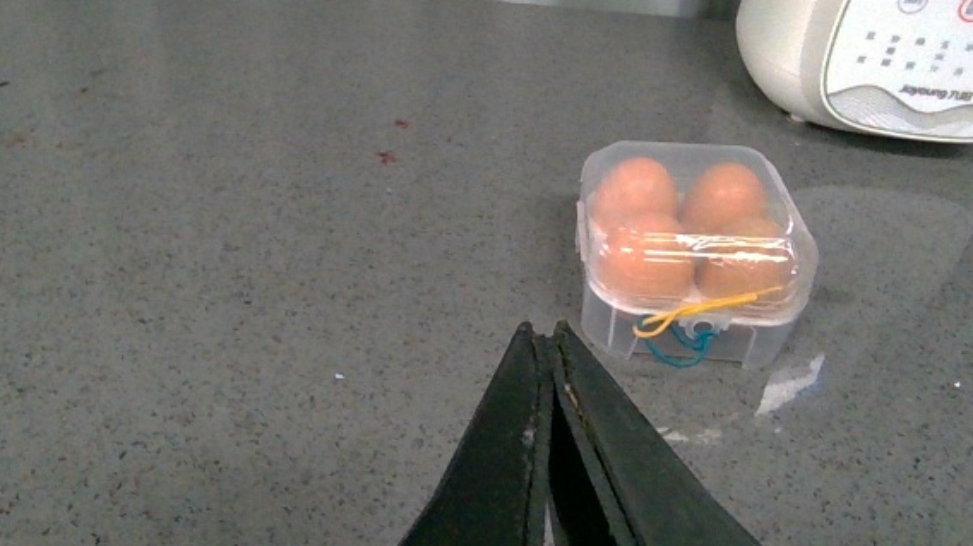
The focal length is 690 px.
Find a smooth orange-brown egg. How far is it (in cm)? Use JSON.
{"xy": [638, 185], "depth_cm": 33.5}
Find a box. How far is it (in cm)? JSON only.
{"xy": [699, 254], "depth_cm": 29.4}
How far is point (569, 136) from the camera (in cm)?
49.4
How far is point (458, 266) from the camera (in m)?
0.37
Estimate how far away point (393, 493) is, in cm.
25.6
